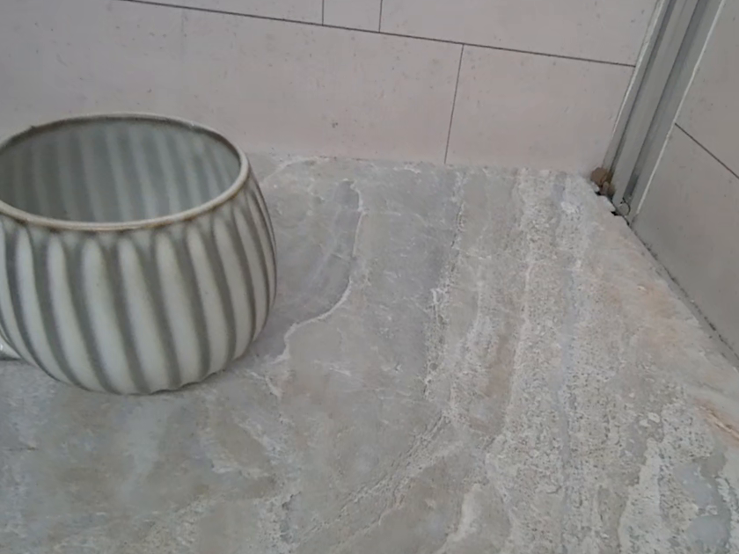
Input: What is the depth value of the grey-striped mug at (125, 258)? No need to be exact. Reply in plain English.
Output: 205 millimetres or so.
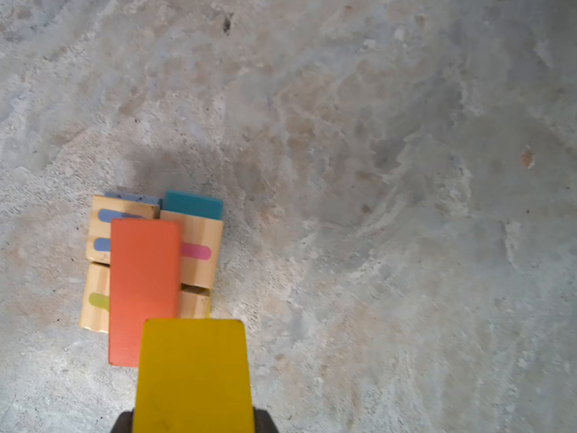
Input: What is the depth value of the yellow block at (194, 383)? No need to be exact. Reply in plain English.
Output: 82 millimetres or so.
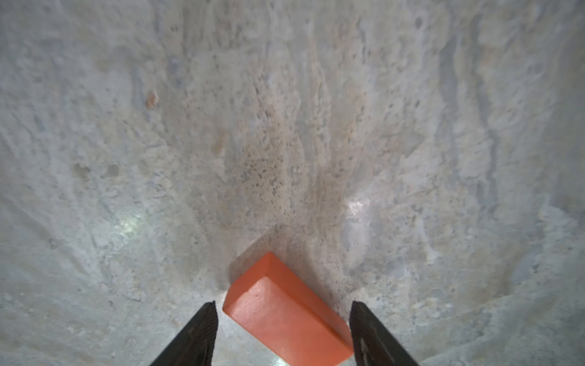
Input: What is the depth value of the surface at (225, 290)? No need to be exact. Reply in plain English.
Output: 106 millimetres or so.
